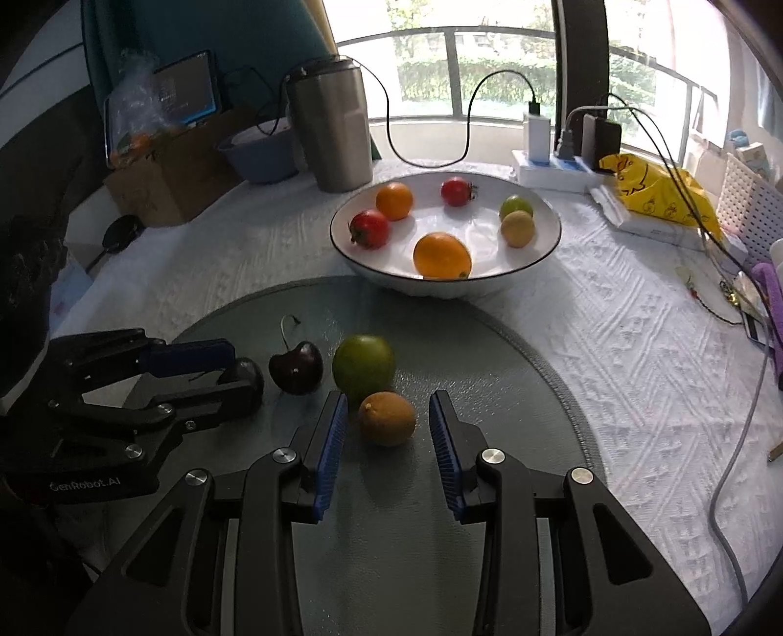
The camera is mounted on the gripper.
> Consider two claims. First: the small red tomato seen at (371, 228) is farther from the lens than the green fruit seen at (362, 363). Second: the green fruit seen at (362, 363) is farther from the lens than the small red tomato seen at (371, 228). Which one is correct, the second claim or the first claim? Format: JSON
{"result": "the first claim"}
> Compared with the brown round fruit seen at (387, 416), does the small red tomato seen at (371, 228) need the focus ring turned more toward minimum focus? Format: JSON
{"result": "no"}
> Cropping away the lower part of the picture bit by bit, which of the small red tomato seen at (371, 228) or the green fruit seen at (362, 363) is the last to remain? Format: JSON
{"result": "the small red tomato"}
